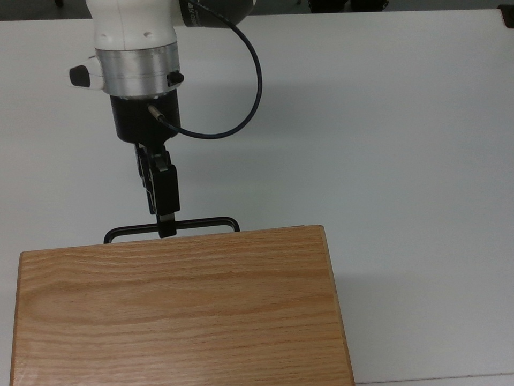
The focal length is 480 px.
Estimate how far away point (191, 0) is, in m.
0.53
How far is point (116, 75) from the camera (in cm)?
49.3
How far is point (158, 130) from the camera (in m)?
0.53
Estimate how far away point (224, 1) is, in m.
0.53
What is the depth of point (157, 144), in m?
0.53
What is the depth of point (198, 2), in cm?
53.4
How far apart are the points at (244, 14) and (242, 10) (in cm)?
1.1
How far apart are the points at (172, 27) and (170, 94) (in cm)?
7.4
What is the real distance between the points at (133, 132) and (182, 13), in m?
0.15
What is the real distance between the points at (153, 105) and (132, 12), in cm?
9.7
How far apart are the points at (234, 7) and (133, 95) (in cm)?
15.4
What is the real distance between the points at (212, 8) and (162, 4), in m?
0.08
